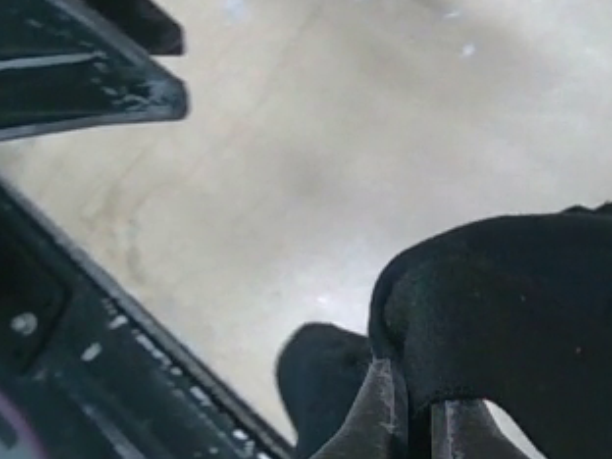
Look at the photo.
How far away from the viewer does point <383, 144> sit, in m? Approximately 0.454 metres.
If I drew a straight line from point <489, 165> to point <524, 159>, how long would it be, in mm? Approximately 19 millimetres.
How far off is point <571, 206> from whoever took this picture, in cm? Approximately 39.4 centimetres.
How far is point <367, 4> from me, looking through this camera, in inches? Approximately 18.3 inches.
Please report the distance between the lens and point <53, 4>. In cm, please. Approximately 28.1 centimetres.
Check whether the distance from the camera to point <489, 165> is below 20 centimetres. No.
